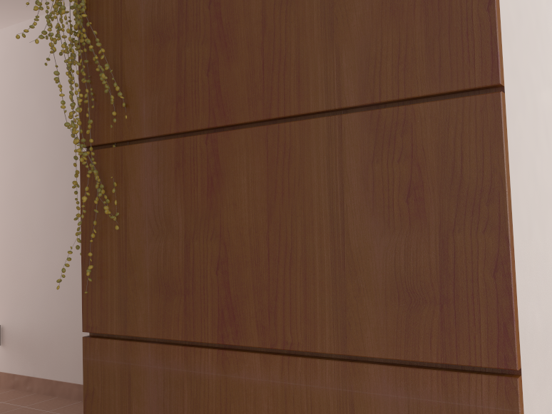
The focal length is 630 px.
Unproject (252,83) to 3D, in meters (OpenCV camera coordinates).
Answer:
(-0.04, -0.22, 1.13)

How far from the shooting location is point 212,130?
1.20 m

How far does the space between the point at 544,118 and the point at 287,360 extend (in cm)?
64

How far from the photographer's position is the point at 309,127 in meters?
1.06

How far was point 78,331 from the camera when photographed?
3.96 m

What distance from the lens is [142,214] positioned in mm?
1276

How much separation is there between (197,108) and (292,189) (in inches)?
10.4

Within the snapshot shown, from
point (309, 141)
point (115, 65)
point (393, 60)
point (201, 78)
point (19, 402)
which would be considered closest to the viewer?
point (393, 60)

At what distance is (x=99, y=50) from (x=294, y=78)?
17.8 inches

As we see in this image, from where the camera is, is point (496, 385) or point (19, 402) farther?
point (19, 402)

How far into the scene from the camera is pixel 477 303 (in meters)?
0.91

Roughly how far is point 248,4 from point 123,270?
59 cm

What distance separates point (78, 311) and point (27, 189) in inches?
36.7

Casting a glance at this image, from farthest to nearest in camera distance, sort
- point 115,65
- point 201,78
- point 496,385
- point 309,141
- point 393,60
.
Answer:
point 115,65, point 201,78, point 309,141, point 393,60, point 496,385

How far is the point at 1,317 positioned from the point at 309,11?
4.02m

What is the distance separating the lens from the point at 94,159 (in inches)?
53.4

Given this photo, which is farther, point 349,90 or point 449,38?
point 349,90

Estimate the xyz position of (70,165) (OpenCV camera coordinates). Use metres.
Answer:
(-1.31, -0.26, 4.03)

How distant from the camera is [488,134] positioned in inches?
35.4

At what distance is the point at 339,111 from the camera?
1.05 m

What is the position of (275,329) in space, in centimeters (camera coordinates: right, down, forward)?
(0, 21, 110)

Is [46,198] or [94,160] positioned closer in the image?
[94,160]

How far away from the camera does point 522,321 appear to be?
0.91 meters
